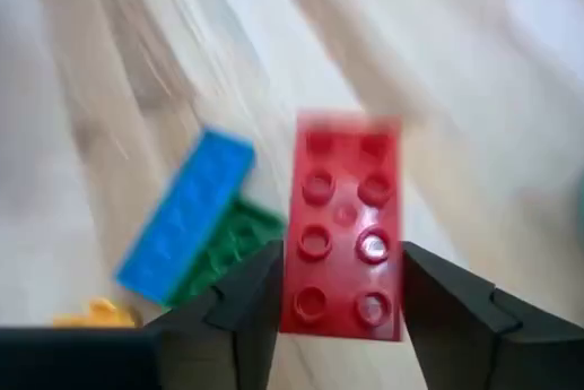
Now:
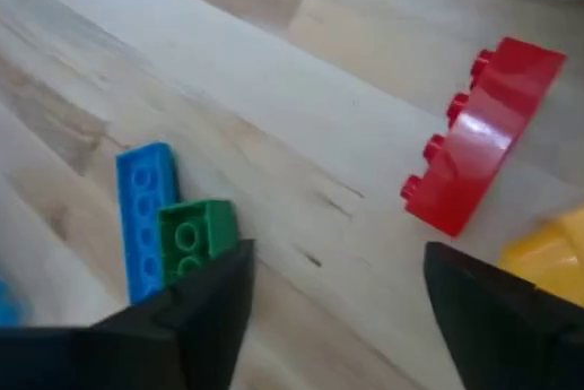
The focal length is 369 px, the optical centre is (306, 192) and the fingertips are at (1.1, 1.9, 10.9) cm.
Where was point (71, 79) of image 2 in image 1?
[189, 43]
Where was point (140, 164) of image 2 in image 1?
[220, 148]
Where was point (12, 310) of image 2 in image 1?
out of view
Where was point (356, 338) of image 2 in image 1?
out of view
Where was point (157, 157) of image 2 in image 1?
[241, 153]
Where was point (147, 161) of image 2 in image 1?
[228, 149]
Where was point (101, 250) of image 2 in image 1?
[117, 190]
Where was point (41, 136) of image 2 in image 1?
[123, 60]
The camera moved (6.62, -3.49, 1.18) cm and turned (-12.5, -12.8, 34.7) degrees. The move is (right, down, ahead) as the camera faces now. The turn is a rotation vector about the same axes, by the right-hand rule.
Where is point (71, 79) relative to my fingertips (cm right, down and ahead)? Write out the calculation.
Match in image 1: (189, 43)
Lens distortion: small
Without the rotation = (189, 43) rotated by (12.5, 12.8, -34.7) degrees = (176, 34)
Parallax in x = 176 - 71 = 105 px
Pixels from centre = 176 - 306 = -130 px
Depth = (focal length * move right - pixels from centre * move ahead) / parallax = (369 * 6.62 - (-130) * 1.18) / 105 = (2442.78 - (-153.4)) / 105 = 2596.18 / 105 = 24.7 cm
Right of the camera ≈ -15.9 cm
Down from the camera ≈ -7.6 cm
From the fingertips = (right, down, depth) - fingertips = (-15.9, -7.6, 24.7) - (1.1, 1.9, 10.9) = (-17.0, -9.5, 13.8) cm
Would the fingertips close on that exact spot? no
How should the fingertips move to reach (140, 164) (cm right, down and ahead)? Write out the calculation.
Match in image 1: (220, 148)
Lens distortion: small
Without the rotation = (220, 148) rotated by (12.5, 12.8, -34.7) degrees = (264, 104)
Parallax in x = 264 - 140 = 124 px
Pixels from centre = 264 - 306 = -42 px
Depth = (focal length * move right - pixels from centre * move ahead) / parallax = (369 * 6.62 - (-42) * 1.18) / 124 = (2442.78 - (-49.56)) / 124 = 2492.34 / 124 = 20.1 cm
Right of the camera = (x - centre x) * depth / focal length = (140 - 306) * 20.1 / 369 = -9.0 cm
Down from the camera = (y - centre y) * depth / focal length = (164 - 192) * 20.1 / 369 = -1.5 cm
From the fingertips = (right, down, depth) - fingertips = (-9.0, -1.5, 20.1) - (1.1, 1.9, 10.9) = (-10.1, -3.4, 9.2) cm
Would the fingertips close on that exact spot? no
